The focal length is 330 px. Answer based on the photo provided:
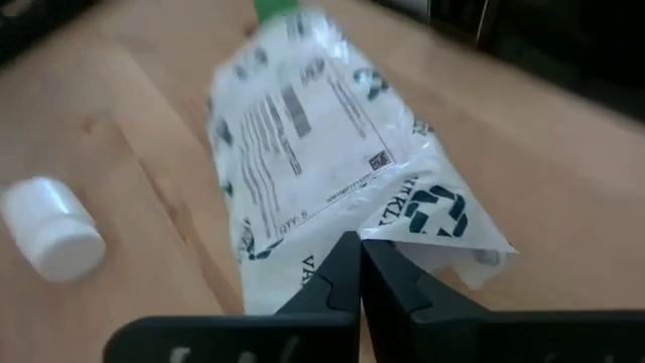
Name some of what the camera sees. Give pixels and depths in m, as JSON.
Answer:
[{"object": "wooden table", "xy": [121, 111], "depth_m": 0.293}, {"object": "small white cylinder", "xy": [52, 227], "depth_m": 0.196}, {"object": "white printed packet", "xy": [312, 151], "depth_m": 0.157}]

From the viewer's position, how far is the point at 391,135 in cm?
14.6

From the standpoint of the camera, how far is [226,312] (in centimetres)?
18.0

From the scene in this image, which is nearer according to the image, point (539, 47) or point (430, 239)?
point (430, 239)

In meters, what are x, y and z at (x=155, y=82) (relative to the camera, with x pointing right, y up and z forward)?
(-0.157, 0.095, 0.300)

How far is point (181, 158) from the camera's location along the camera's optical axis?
245 mm

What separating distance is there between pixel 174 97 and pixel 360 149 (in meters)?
0.208

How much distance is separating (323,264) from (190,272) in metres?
0.146

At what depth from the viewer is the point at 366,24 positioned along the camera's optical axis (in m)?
0.263

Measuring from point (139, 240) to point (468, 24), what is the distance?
25.9 centimetres

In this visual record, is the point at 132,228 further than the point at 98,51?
No

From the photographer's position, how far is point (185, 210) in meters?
0.221

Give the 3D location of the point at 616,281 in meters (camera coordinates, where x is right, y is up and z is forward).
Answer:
(0.129, -0.043, 0.142)

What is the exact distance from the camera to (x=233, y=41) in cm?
29.9

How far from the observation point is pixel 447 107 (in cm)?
20.7

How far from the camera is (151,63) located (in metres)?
0.317

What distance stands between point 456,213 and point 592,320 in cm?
9.7

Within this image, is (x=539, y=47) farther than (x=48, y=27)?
No
